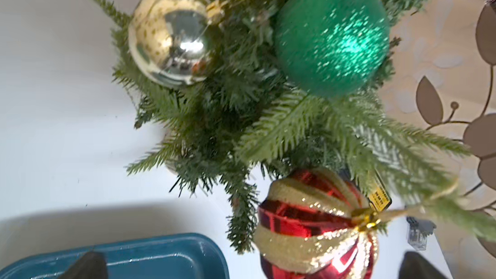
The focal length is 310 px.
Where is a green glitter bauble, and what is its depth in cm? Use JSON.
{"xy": [332, 24], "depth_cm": 13.9}
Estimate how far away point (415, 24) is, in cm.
75.0
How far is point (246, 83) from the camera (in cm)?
20.0
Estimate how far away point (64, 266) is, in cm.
34.0
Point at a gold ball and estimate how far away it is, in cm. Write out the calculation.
Pixel: (170, 49)
Edge pixels: (128, 39), (206, 36)
Size in the image = √((206 - 128)² + (39 - 36)²) = 78 px
Real size ≈ 4.4 cm
Distance = focal length · real size / size in the image = 310 · 4.4 / 78 = 17.5 cm
